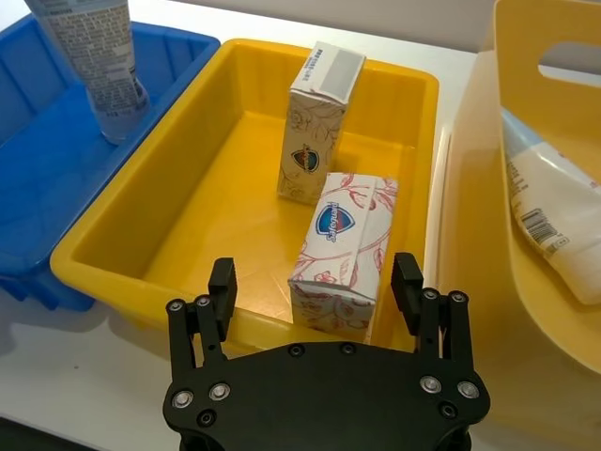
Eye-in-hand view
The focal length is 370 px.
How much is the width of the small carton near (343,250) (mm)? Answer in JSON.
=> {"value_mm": 32}
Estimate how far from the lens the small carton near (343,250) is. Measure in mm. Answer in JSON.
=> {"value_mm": 144}
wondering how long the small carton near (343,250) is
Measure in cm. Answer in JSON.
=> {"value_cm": 7.2}
